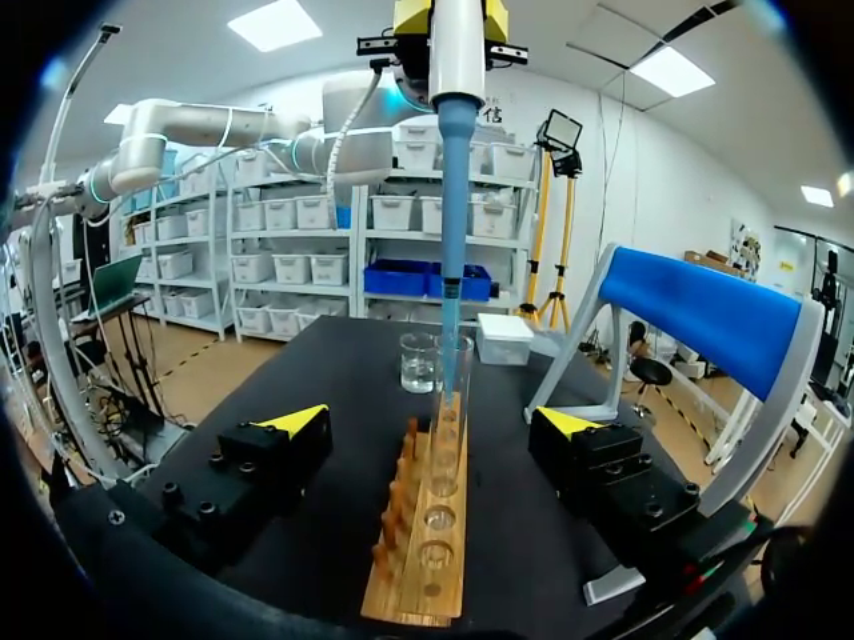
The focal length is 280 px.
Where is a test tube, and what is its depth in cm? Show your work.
Position in the image: (449, 423)
Opposite edges: (433, 414), (467, 418)
Apparent span = √((467 - 433)² + (418 - 414)²) = 34 px
Real span ≈ 1.9 cm
Distance = focal length · real span / apparent span = 280 · 1.9 / 34 = 15.6 cm
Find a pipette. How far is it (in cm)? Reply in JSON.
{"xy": [458, 110], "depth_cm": 9.2}
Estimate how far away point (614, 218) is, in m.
2.166
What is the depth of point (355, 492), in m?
0.249
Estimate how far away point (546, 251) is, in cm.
225.7
